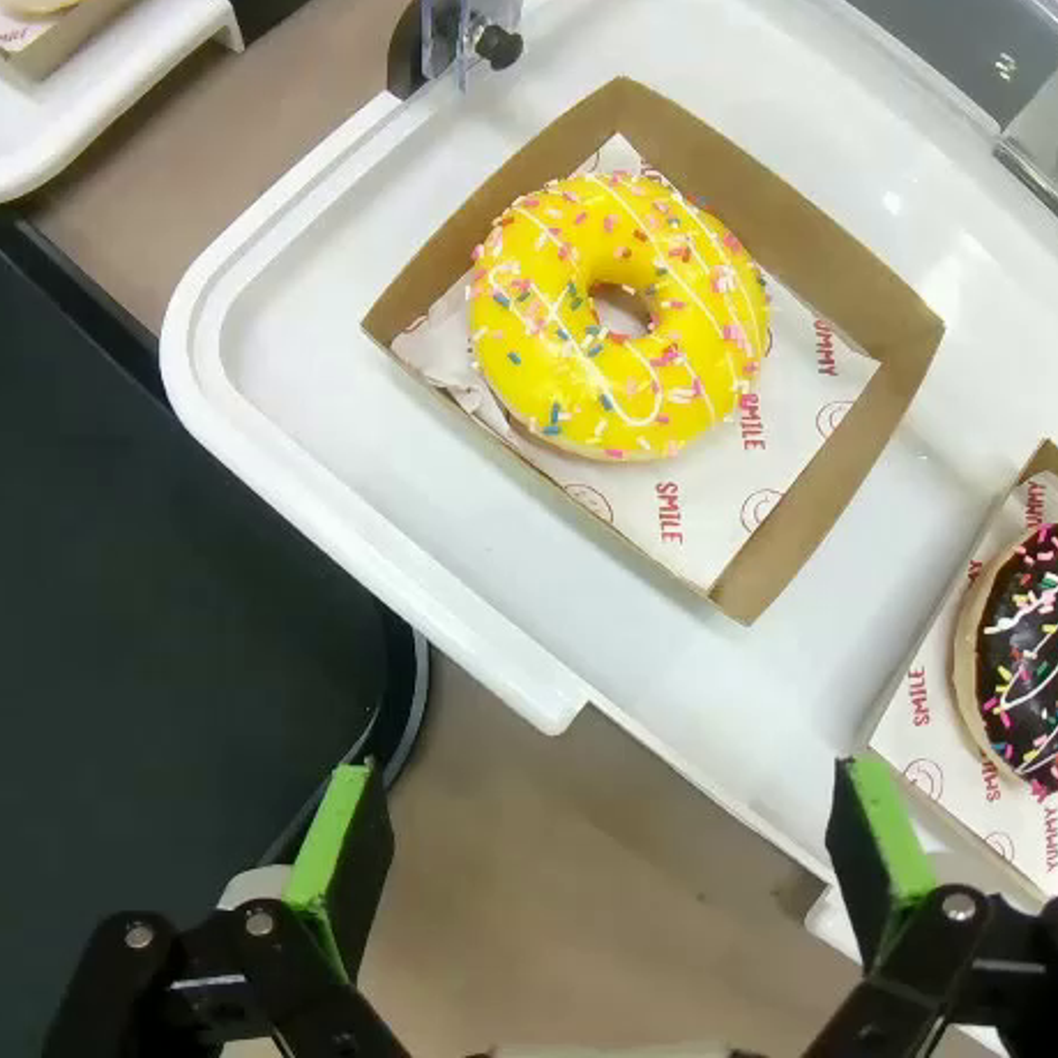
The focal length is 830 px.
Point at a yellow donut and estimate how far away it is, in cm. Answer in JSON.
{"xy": [605, 395], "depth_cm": 23.0}
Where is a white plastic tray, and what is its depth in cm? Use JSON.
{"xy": [277, 379], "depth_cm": 24.6}
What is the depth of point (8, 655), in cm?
23.0
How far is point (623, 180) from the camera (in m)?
0.24
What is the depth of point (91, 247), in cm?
25.5
